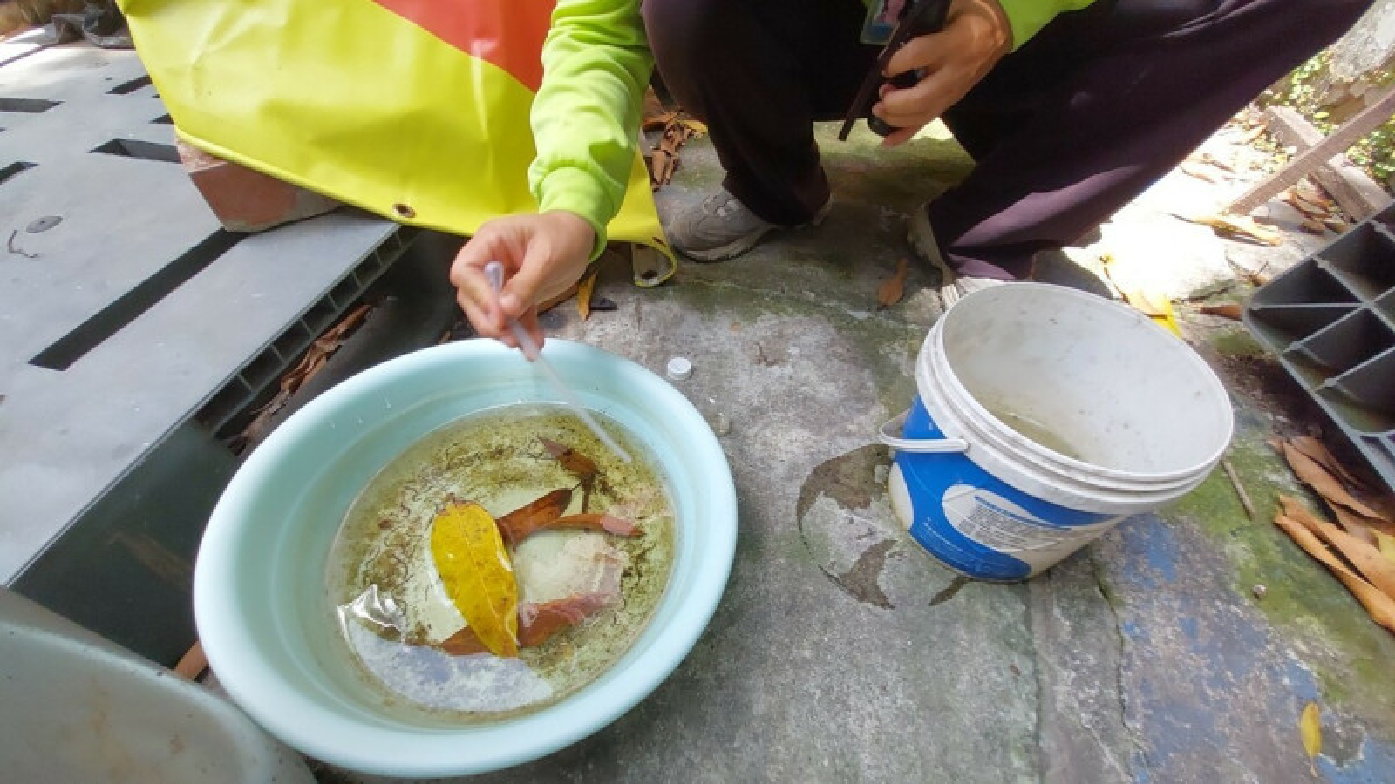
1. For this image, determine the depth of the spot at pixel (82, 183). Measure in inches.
About 29.9 inches
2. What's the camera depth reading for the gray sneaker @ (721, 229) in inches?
About 33.1 inches
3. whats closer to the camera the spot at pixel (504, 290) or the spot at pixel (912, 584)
The spot at pixel (504, 290)
